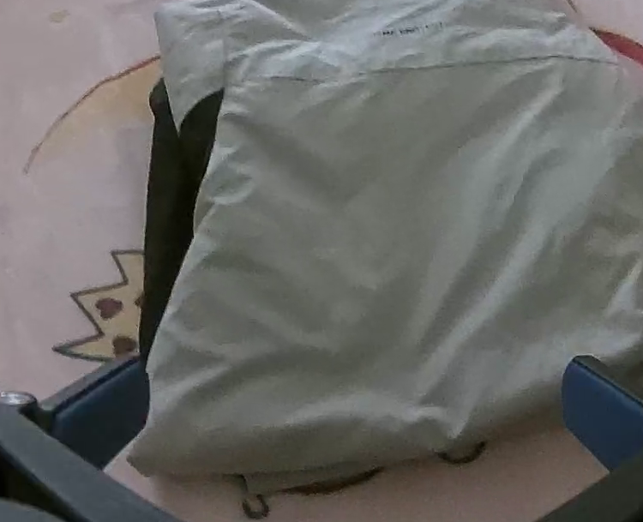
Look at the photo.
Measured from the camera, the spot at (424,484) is 209 millimetres away.
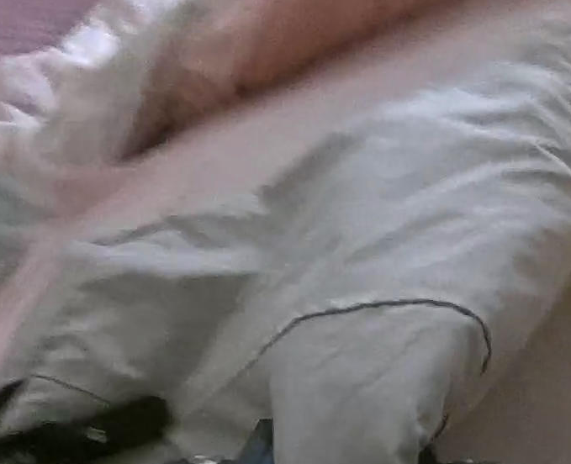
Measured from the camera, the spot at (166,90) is 858 millimetres away.
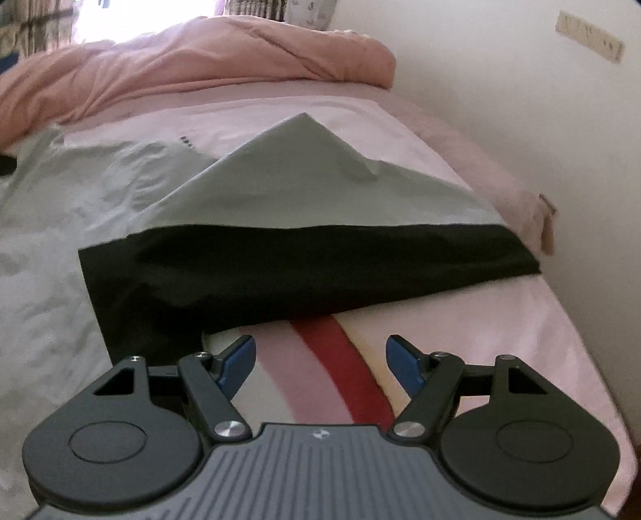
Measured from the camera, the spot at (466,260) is 248 millimetres away.
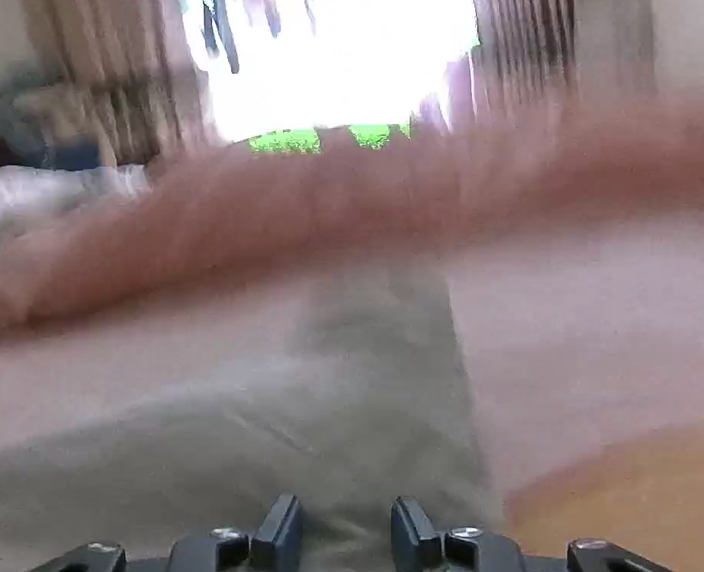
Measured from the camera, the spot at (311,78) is 2853 millimetres away.
